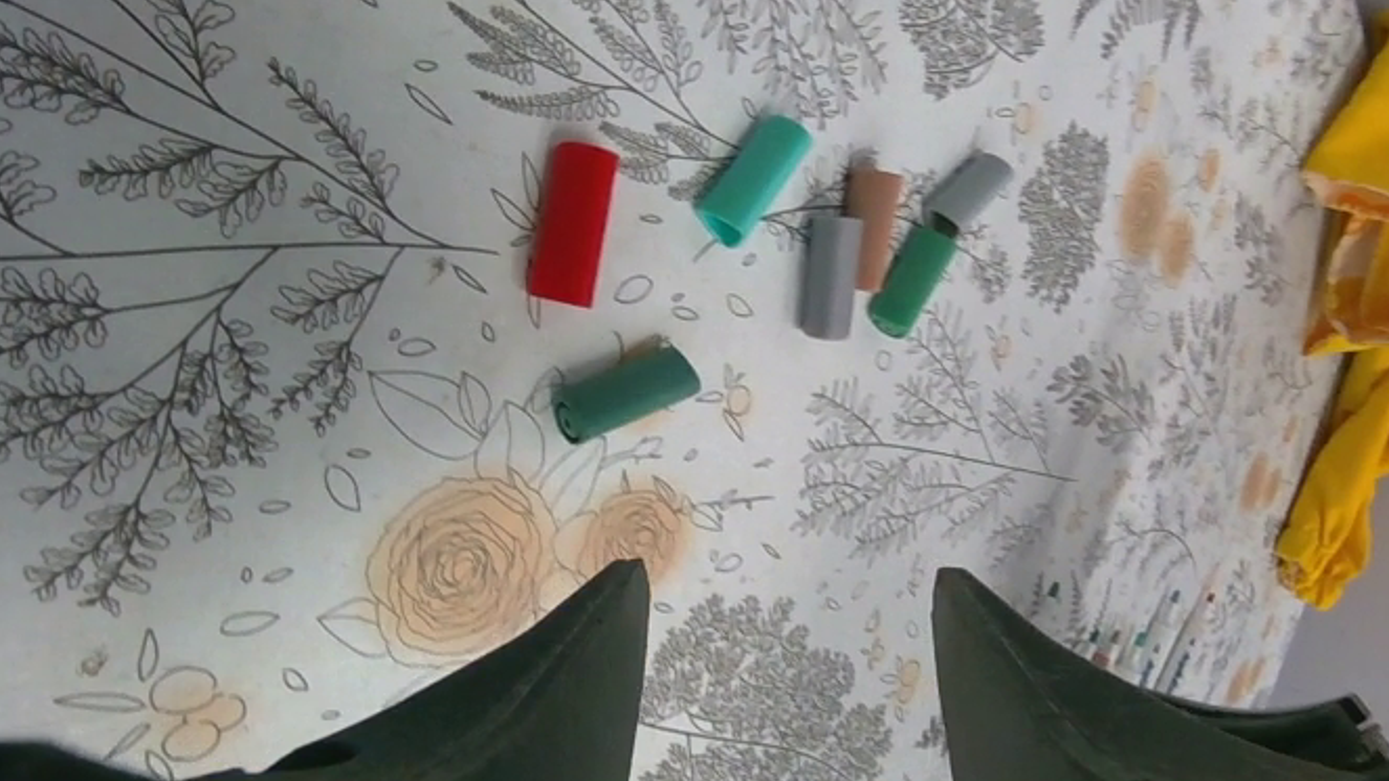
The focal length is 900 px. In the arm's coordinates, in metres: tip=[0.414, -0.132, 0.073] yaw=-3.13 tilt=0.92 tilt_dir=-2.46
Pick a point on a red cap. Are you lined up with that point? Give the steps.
Red cap: pixel (585, 166)
Going straight down, the gripper lands at: (566, 477)
Offset right in the picture: about 0.005 m
Offset up in the picture: about 0.064 m
Picture right, in the arm's axes = (cos(yaw), sin(yaw)) = (cos(-3.13), sin(-3.13)) = (-1.000, -0.012)
Picture up, in the arm's axes = (-sin(yaw), cos(yaw)) = (0.012, -1.000)
Move = offset right * picture right + offset up * picture up = 0.005 * (-1.000, -0.012) + 0.064 * (0.012, -1.000) = (-0.004, -0.064) m
New position = tip + move = (0.414, -0.132) + (-0.004, -0.064) = (0.410, -0.196) m
Length of the move = sqrt((-0.004)^2 + (-0.064)^2) = 0.064 m
Lined up (within 0.02 m)? 0.064 >= 0.02, so no
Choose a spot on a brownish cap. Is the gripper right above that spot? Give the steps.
Brownish cap: pixel (874, 187)
Going straight down, the gripper lands at: (566, 477)
Offset right in the picture: about 0.088 m
Offset up in the picture: about 0.058 m
Picture right, in the arm's axes = (cos(yaw), sin(yaw)) = (cos(-3.13), sin(-3.13)) = (-1.000, -0.012)
Picture up, in the arm's axes = (-sin(yaw), cos(yaw)) = (0.012, -1.000)
Move = offset right * picture right + offset up * picture up = 0.088 * (-1.000, -0.012) + 0.058 * (0.012, -1.000) = (-0.087, -0.059) m
New position = tip + move = (0.414, -0.132) + (-0.087, -0.059) = (0.327, -0.191) m
Length of the move = sqrt((-0.087)^2 + (-0.059)^2) = 0.105 m
Lined up (within 0.02 m)? 0.105 >= 0.02, so no
